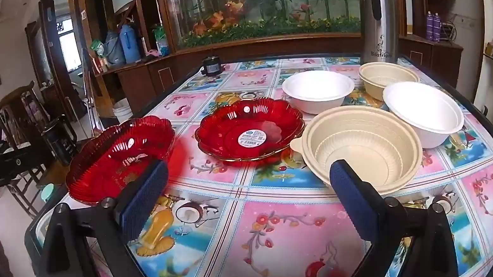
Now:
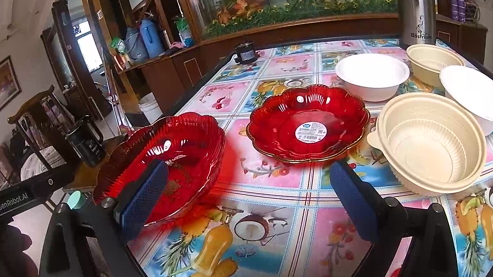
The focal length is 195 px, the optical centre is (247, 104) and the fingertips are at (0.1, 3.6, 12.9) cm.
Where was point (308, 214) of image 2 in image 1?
[236, 205]
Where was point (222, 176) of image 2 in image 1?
[172, 171]
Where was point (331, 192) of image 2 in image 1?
[259, 189]
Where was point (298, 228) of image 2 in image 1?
[226, 215]
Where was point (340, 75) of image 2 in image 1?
[286, 89]
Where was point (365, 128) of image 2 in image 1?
[297, 136]
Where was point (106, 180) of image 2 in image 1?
[75, 172]
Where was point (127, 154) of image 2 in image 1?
[96, 150]
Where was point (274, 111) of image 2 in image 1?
[223, 119]
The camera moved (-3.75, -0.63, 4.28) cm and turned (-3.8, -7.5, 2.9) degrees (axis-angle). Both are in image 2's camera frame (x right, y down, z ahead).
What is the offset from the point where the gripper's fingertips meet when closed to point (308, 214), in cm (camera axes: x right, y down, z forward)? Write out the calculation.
Same point in image 1: (236, 205)
Lens distortion: too large to triangulate
Depth ≈ 15.4 cm
Right of the camera ≈ 5.6 cm
Down from the camera ≈ 10.3 cm
Offset = (right, down, depth) - fingertips = (5.6, 10.3, 15.4) - (0.1, 3.6, 12.9) = (5.5, 6.7, 2.5) cm
Between the fingers? no
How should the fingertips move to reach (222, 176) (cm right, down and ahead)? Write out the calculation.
Same point in image 1: (172, 171)
Lens distortion: too large to triangulate
Depth ≈ 22.6 cm
Right of the camera ≈ -3.1 cm
Down from the camera ≈ 8.9 cm
Offset = (right, down, depth) - fingertips = (-3.1, 8.9, 22.6) - (0.1, 3.6, 12.9) = (-3.2, 5.3, 9.7) cm
Between the fingers? no
